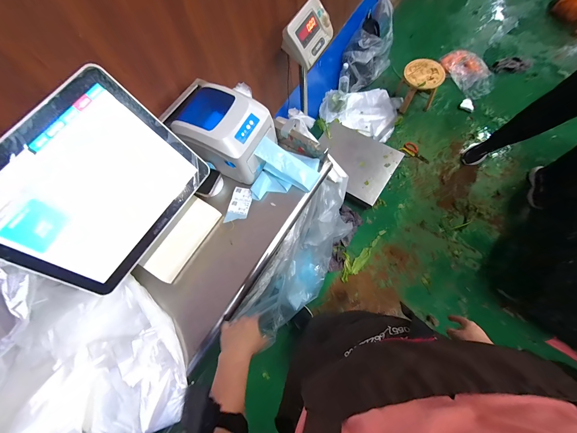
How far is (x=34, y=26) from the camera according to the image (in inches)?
17.87

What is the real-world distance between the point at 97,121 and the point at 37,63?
0.19 meters

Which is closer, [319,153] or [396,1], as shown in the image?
[319,153]

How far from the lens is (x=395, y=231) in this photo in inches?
53.97

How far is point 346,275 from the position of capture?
1.32m

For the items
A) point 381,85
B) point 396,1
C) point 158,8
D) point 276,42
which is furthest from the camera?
point 396,1

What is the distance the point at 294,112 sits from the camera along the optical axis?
0.72 metres

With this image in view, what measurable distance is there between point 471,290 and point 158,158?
149.9cm

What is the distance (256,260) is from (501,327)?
1294mm

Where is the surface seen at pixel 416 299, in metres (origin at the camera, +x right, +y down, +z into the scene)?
(0.668, 0.432, 1.286)

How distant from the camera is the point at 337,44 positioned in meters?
1.48

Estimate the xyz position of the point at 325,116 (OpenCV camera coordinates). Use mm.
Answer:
(245, -657, 1619)

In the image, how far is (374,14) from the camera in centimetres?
156.2

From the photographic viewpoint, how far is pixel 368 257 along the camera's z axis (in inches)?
52.81

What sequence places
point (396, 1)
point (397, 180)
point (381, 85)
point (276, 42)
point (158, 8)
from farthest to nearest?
point (396, 1), point (381, 85), point (397, 180), point (276, 42), point (158, 8)

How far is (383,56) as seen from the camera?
1.66m

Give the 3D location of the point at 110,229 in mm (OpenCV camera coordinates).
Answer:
(-362, 26, 498)

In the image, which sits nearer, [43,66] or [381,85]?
[43,66]

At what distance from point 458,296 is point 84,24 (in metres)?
1.69

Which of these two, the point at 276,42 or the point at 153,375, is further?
the point at 276,42

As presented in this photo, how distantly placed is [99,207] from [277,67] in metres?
0.93

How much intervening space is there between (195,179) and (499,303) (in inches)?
59.33

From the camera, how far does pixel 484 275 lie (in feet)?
4.19
